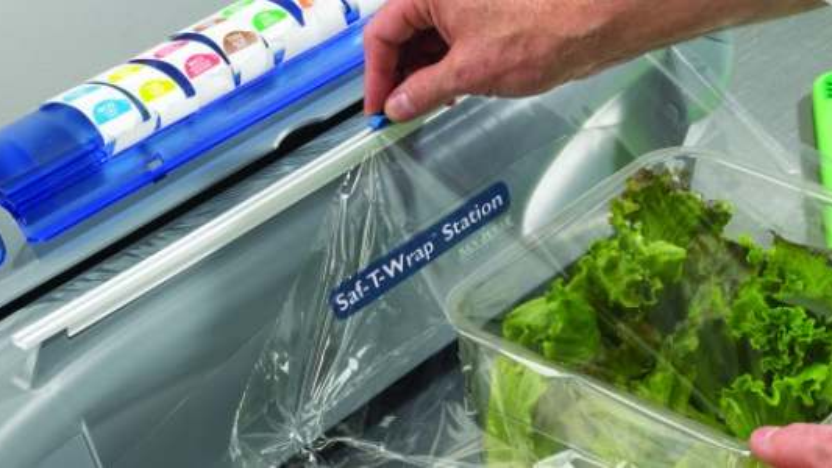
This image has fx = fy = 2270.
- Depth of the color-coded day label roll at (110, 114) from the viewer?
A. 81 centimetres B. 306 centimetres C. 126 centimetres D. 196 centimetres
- C
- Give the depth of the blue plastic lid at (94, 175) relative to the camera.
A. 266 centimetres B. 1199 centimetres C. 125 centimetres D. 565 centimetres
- C
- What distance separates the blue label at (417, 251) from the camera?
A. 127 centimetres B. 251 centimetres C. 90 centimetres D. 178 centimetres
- A
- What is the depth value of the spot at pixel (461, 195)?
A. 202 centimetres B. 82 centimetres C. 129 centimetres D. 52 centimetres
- C
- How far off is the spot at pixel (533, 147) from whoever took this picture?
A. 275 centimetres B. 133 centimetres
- B
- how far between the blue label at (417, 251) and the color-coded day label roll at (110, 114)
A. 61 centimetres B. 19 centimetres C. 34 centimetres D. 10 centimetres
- B
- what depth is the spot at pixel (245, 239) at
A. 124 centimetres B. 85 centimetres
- A
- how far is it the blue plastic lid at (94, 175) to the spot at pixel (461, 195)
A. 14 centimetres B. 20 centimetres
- B
